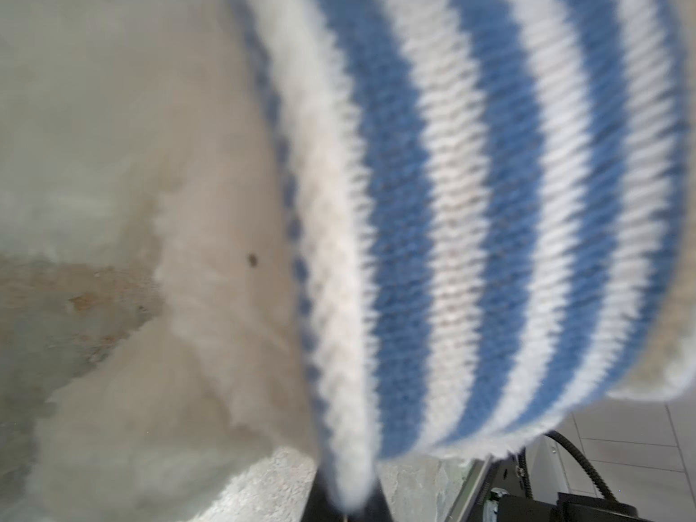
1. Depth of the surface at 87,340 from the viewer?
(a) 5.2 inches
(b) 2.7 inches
a
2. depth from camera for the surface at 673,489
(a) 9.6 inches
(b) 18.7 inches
b
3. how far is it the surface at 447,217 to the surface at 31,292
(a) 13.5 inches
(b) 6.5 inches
b
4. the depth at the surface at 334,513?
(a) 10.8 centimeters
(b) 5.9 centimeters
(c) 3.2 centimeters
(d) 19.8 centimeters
b
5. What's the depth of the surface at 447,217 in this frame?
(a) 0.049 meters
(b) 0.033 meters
a
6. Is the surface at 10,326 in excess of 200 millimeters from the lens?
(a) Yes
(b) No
b
